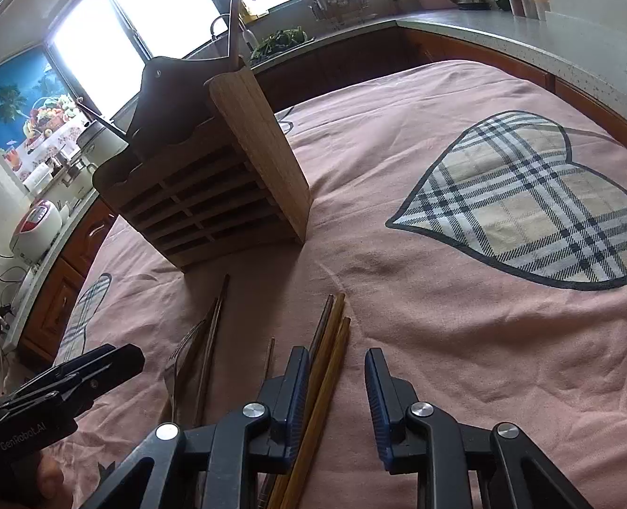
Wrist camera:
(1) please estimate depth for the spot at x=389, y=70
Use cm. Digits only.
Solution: 101.3
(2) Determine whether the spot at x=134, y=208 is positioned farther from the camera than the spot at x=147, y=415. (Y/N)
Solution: Y
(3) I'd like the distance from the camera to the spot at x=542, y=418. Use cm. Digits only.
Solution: 8.0
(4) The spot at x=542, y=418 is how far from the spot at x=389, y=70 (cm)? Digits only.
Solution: 127.8
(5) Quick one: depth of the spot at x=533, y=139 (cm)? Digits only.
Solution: 18.0
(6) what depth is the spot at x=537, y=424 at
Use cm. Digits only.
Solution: 7.9
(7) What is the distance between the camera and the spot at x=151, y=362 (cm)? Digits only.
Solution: 20.8
